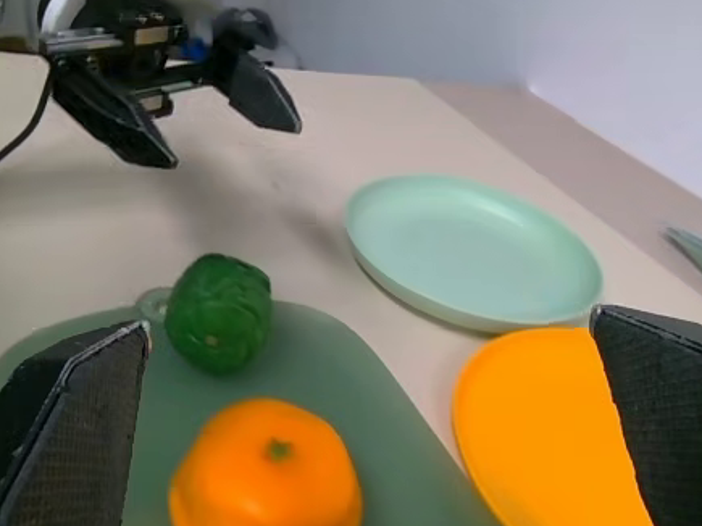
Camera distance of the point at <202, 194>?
48.1 cm
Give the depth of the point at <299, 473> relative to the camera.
22.1 cm
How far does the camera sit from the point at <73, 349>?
7.5 cm
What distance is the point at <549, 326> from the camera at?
42.1 cm
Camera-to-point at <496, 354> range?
38.2 cm
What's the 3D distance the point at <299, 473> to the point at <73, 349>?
16.0 cm
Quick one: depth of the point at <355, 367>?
35.6 cm
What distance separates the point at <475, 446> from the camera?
31.8 cm
